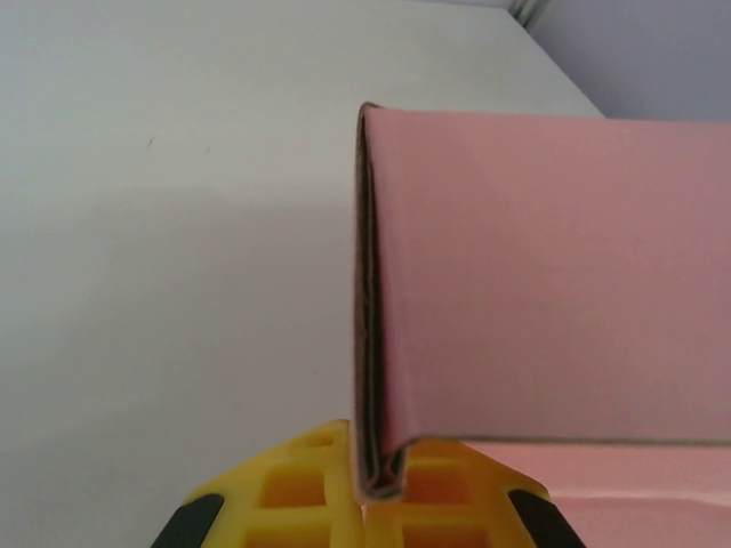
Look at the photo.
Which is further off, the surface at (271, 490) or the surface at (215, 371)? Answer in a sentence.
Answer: Between the surface at (215, 371) and the surface at (271, 490), the one that lies farther from the camera is the surface at (215, 371).
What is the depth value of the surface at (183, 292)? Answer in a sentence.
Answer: Measured from the camera, the surface at (183, 292) is 26.8 cm away.
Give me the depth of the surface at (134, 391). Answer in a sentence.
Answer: From the viewpoint of this photo, the surface at (134, 391) is 23.1 cm away.
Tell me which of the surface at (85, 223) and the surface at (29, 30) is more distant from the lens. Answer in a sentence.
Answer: Between the surface at (85, 223) and the surface at (29, 30), the greater distance from the camera belongs to the surface at (29, 30).
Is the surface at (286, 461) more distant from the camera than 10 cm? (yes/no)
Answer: No.
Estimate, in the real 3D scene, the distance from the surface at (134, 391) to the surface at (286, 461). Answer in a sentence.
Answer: From the surface at (134, 391) to the surface at (286, 461) it is 19.3 cm.
